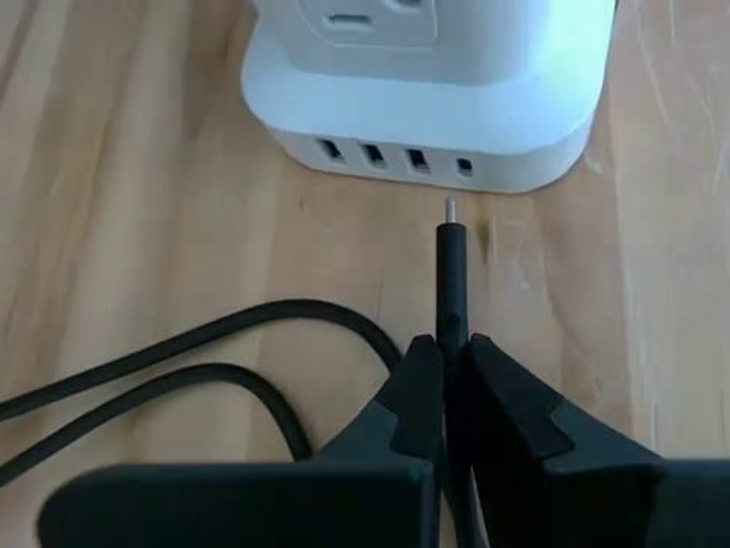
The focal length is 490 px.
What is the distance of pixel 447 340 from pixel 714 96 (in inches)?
3.44

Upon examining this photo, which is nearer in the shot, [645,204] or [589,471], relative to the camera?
[589,471]

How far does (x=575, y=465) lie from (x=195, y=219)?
0.392 ft

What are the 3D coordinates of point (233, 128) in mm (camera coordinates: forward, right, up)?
(148, -38, 42)

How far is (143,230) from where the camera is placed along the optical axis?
14.7cm

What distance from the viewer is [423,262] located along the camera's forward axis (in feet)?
0.40

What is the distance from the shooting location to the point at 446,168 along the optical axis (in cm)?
11.4

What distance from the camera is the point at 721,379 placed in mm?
95

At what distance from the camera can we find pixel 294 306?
12.5 cm

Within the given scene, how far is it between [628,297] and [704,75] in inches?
2.33

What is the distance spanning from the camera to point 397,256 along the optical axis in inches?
4.83

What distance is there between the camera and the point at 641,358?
101mm

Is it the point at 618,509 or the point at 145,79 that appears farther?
the point at 145,79

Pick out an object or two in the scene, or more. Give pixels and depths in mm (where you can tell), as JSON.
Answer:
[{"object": "white rounded power strip block", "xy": [423, 82], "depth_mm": 103}, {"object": "thin black USB cable plug", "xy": [452, 282]}]

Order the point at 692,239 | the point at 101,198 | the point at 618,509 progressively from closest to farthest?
1. the point at 618,509
2. the point at 692,239
3. the point at 101,198

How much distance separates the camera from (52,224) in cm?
15.7

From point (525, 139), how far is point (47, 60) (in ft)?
0.55

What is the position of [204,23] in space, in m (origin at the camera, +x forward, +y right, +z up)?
(0.162, -0.051, 0.080)
